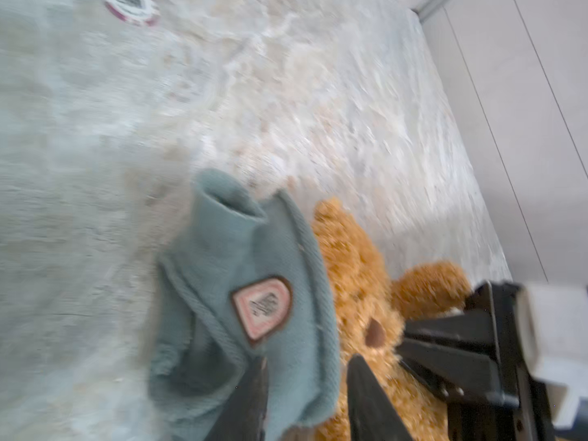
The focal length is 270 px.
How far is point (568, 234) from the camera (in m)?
0.58
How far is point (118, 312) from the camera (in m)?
0.17
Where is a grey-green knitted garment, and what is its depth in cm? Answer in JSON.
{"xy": [245, 240], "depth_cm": 16.4}
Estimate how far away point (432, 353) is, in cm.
17.3
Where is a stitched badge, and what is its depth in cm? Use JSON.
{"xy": [264, 299], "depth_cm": 16.1}
